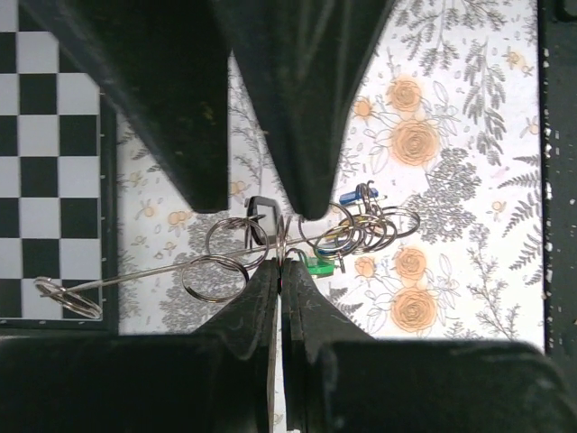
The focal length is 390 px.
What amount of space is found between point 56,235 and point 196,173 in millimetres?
293

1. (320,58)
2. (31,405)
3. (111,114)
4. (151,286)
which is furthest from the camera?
(151,286)

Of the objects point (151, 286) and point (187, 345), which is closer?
point (187, 345)

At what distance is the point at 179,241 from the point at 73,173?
107mm

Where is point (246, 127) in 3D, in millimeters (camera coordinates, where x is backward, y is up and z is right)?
(-346, 79, -37)

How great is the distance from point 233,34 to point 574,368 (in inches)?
16.05

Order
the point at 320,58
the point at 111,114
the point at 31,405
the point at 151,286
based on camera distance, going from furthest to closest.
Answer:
1. the point at 151,286
2. the point at 111,114
3. the point at 320,58
4. the point at 31,405

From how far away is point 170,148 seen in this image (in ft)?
0.317

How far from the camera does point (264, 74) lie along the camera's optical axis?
7.1cm

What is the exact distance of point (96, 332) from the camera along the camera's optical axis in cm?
33.6

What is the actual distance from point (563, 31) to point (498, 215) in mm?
165

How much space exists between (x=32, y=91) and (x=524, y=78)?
42.4 centimetres

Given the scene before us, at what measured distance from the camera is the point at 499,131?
0.334 m

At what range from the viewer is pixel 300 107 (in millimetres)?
77

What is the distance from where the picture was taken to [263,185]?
0.347 m

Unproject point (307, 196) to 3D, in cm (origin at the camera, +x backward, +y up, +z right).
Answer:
(-9.4, 0.5, 0.5)

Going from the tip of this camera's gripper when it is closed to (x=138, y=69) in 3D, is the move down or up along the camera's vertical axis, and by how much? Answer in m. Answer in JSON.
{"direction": "up", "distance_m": 0.051}

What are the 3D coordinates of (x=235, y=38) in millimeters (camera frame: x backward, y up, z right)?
(-70, 32, -9)

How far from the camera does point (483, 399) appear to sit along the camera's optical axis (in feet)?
0.098

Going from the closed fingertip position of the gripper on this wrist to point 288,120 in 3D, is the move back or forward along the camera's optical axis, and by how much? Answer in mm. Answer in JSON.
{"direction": "back", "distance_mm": 71}

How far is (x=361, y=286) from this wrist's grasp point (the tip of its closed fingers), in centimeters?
20.9

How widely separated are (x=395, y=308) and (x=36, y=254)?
0.319 m

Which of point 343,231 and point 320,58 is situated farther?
point 343,231

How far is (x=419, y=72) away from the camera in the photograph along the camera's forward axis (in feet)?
1.103

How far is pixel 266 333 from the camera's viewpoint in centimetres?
7.9

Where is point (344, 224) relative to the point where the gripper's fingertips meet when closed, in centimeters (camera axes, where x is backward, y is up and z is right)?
(-20.3, 1.3, 5.2)

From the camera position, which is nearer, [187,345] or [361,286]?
[187,345]
